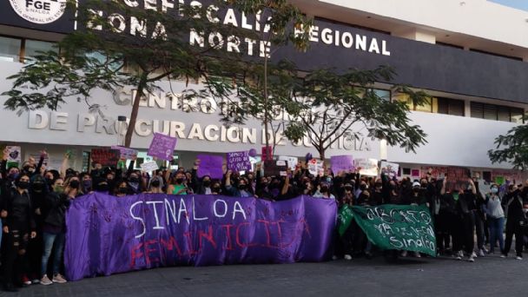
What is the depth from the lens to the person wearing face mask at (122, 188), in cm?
860.9
